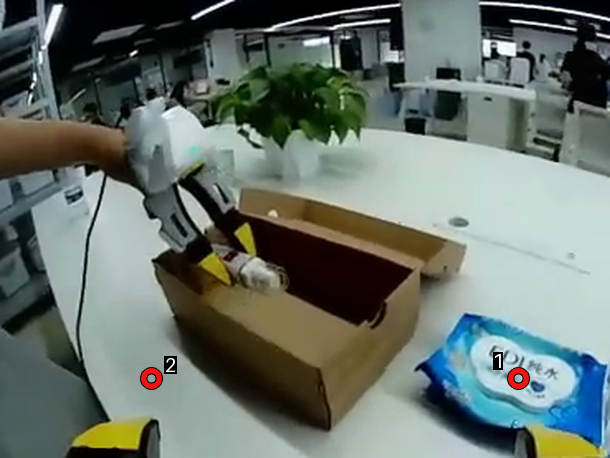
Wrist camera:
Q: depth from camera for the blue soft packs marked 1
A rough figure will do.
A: Approximately 0.25 m.
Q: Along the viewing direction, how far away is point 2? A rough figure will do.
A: Approximately 0.36 m.
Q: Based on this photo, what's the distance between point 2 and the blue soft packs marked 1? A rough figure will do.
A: Approximately 0.39 m.
